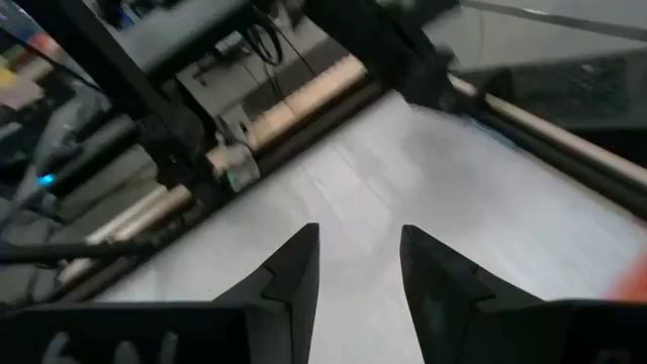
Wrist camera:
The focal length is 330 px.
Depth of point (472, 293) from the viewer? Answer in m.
0.062

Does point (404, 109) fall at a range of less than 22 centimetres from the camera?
no

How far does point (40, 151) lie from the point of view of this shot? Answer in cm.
90.2

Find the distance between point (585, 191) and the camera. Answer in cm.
32.0

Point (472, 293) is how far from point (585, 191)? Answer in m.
0.345

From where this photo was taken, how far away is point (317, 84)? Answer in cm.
62.7

